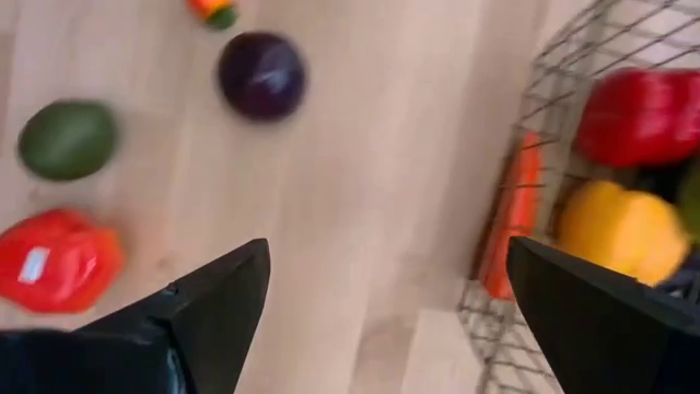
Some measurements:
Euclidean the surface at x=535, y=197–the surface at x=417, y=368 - 18.1 centimeters.
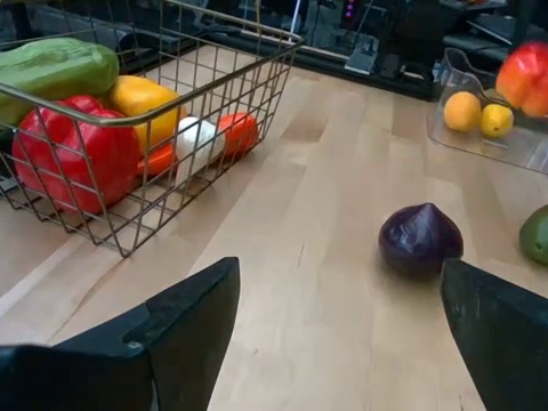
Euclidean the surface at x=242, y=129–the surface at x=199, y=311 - 34.6 centimeters.
